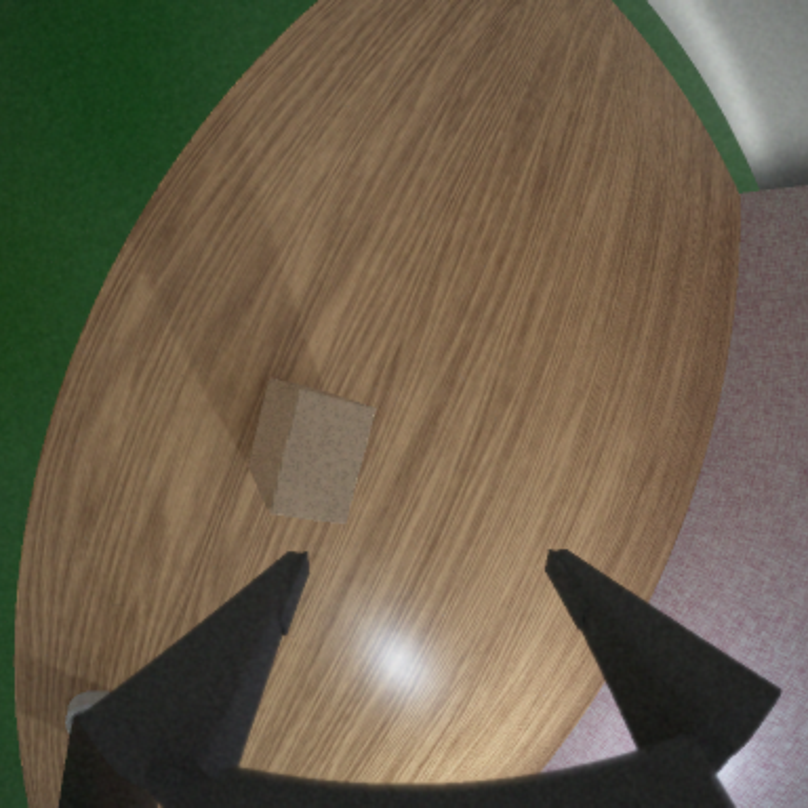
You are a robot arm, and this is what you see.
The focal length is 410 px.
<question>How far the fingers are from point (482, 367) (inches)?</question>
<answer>~10.0 in</answer>
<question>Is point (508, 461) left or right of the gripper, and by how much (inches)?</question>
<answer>right by 3.7 in</answer>
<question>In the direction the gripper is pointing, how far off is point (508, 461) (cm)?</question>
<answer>~25.4 cm</answer>
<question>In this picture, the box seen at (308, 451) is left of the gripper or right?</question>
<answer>left</answer>
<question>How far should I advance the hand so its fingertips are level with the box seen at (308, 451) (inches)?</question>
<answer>~2.9 in</answer>
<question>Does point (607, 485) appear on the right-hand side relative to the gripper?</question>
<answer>yes</answer>
